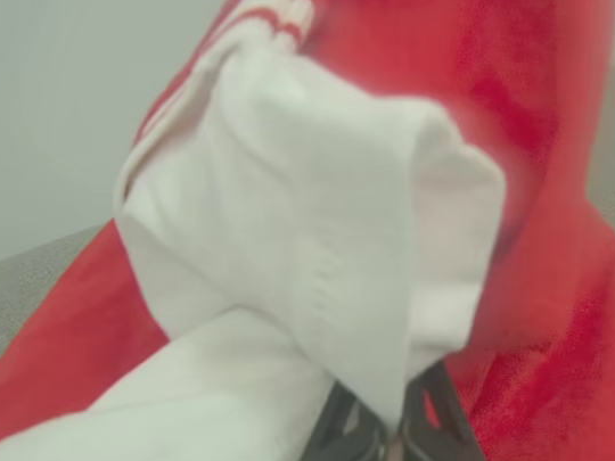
1. How far does pixel (x=46, y=11) sit from pixel (x=123, y=90) (cm)? Answer in JSON.
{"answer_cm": 7.5}
2. What's the camera depth reading for pixel (x=178, y=47) (cm)? Answer in JSON.
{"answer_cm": 49.9}
3. distance camera pixel (x=46, y=11)
(Unit: cm) Answer in JSON.
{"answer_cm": 43.6}
